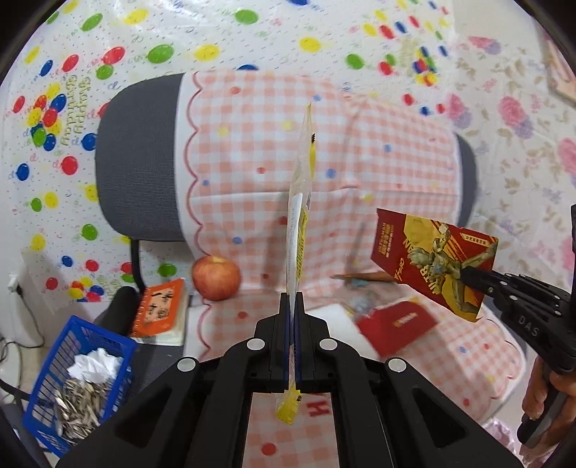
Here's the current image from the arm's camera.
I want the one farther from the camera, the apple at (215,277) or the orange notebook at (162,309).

the apple

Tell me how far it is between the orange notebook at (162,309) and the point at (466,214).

67.5 centimetres

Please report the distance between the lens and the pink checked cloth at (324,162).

30.4 centimetres

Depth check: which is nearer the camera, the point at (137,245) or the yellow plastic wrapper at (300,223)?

the yellow plastic wrapper at (300,223)

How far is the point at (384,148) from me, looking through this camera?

33.4 centimetres

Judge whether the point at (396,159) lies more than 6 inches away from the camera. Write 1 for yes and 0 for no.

1

